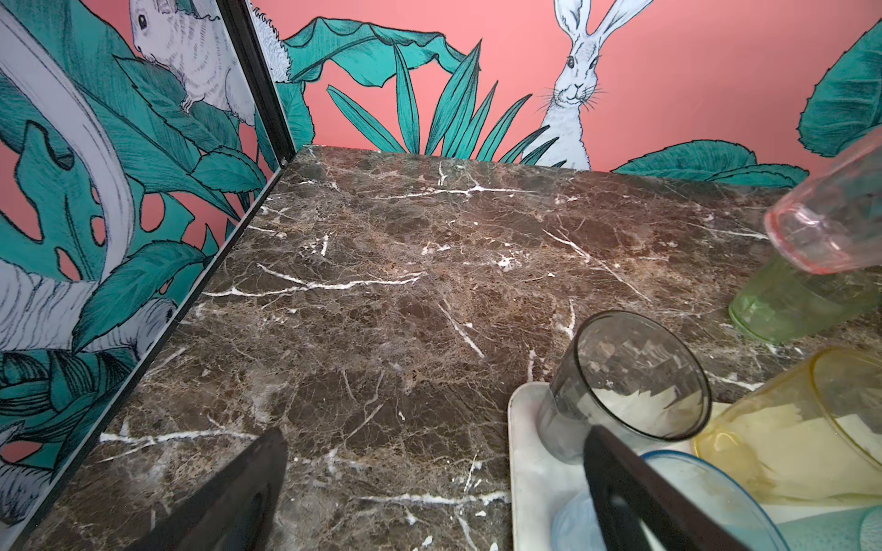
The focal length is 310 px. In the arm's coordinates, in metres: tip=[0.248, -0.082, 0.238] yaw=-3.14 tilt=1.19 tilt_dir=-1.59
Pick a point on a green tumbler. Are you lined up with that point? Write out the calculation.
Green tumbler: at (788, 303)
Going straight down, the gripper lands at: (417, 518)
Error right in the image ≈ 0.389 m
Error up in the image ≈ 0.161 m
Image right, in the arm's axes = (cos(yaw), sin(yaw)) = (cos(-3.14), sin(-3.14)) = (-1.000, -0.002)
Image up, in the arm's axes = (-sin(yaw), cos(yaw)) = (0.002, -1.000)
Move = error right × image right + error up × image up = 0.389 × (-1.000, -0.002) + 0.161 × (0.002, -1.000) = (-0.389, -0.162) m
Target = tip + move = (0.248, -0.082) + (-0.389, -0.162) = (-0.141, -0.244) m
Distance to move = √((-0.389)² + (-0.162)²) = 0.421 m
Lined up (within 0.02 m)? 0.421 ≥ 0.02, so no
